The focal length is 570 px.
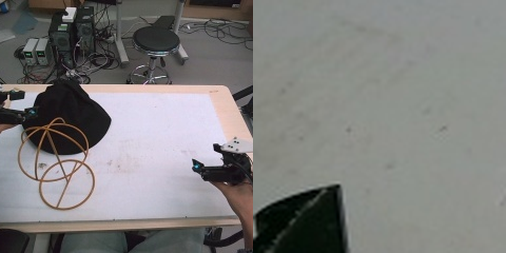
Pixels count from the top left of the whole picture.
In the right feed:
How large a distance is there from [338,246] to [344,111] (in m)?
0.199

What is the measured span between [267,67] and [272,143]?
58 mm

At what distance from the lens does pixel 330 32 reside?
342mm

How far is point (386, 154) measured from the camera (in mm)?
268

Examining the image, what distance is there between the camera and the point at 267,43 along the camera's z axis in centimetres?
34.2

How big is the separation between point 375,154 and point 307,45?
0.306ft

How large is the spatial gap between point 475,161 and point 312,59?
11.5 cm

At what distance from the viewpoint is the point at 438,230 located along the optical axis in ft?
0.764

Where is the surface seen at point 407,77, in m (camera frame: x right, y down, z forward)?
(0.015, -0.025, 0.305)

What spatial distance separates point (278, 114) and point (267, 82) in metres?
0.026

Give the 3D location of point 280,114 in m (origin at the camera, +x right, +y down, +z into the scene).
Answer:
(-0.045, -0.005, 0.298)

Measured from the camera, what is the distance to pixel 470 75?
0.987ft

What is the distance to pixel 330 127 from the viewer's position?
0.286 meters

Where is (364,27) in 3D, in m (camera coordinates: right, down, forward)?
(-0.006, -0.055, 0.341)

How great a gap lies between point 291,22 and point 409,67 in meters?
0.081

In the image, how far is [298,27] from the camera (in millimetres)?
350

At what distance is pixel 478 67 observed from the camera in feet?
0.996

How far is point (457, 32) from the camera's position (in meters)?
0.328
